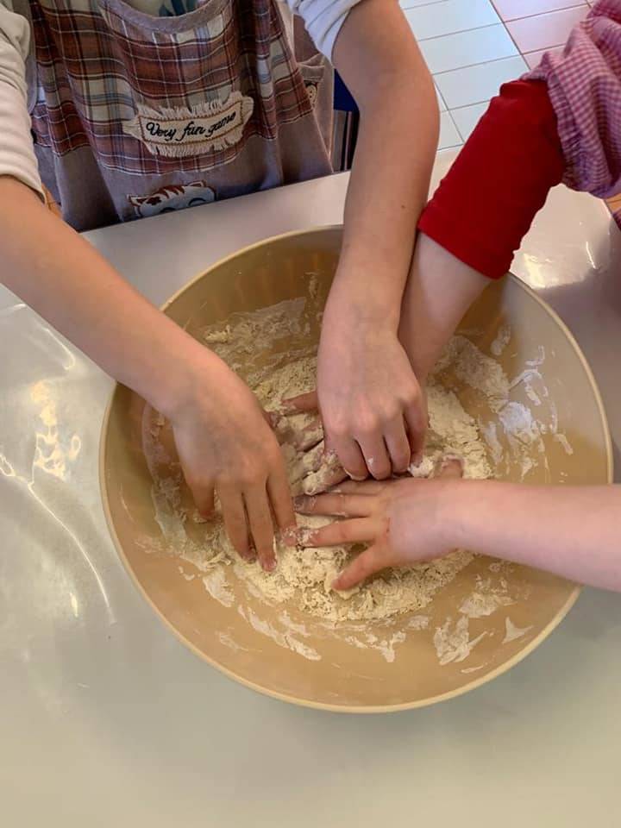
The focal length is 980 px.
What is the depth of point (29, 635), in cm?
78.4
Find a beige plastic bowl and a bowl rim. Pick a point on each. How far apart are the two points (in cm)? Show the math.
Beige plastic bowl: pixel (397, 638), depth ~ 77.6 cm
Bowl rim: pixel (316, 704), depth ~ 67.7 cm
Difference across the image ~ 6.8 cm
Depth difference = 77.6 - 67.7 = 9.9 cm
Distance = sqrt(difference across the image**2 + depth difference**2) = sqrt(6.8**2 + 9.9**2) = 12.0 cm
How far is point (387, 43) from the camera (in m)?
0.784
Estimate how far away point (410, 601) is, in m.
0.795
